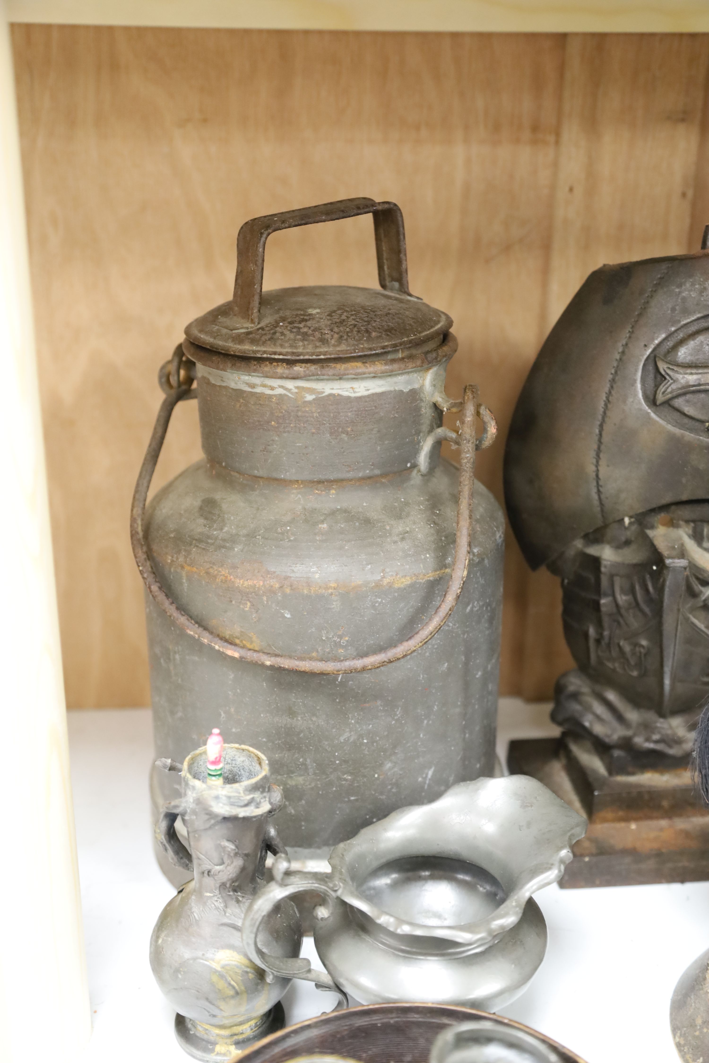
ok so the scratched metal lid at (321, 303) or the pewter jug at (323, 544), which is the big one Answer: the pewter jug
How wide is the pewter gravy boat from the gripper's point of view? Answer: 10.3 centimetres
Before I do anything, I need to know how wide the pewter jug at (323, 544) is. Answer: 18.3 centimetres
